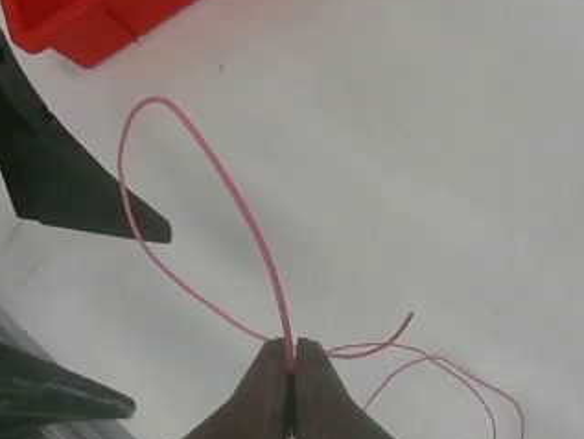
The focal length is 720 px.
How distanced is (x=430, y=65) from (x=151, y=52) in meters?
0.243

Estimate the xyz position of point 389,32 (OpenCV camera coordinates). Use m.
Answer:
(0.073, -0.139, 0.550)

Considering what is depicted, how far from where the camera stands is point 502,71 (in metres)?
0.508

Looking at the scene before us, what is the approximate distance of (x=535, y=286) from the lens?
45.5 cm

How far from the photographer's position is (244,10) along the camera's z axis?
60.7cm

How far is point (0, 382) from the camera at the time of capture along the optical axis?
0.249m

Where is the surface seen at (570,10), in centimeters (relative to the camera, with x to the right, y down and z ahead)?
(19.1, -14.3, 50.4)

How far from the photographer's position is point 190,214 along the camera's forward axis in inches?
22.24

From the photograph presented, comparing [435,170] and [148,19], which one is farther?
[148,19]

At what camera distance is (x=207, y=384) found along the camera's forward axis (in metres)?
0.517

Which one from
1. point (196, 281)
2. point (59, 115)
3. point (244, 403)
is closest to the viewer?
point (244, 403)

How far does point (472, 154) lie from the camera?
49.7 centimetres

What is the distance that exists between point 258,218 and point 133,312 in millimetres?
124

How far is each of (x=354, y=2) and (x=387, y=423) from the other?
0.319 metres

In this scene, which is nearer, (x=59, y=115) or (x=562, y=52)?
(x=562, y=52)

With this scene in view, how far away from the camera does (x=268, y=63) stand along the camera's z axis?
58.1cm

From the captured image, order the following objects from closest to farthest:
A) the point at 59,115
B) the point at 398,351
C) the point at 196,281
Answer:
the point at 398,351
the point at 196,281
the point at 59,115

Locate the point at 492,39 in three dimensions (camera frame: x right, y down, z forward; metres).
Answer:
(0.142, -0.126, 0.518)

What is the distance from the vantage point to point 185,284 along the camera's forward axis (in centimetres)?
54.8

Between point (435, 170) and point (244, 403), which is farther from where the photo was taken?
point (435, 170)

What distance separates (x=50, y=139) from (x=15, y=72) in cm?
3.0

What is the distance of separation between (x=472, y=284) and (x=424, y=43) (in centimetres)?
18.5

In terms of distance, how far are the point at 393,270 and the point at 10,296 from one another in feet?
1.091
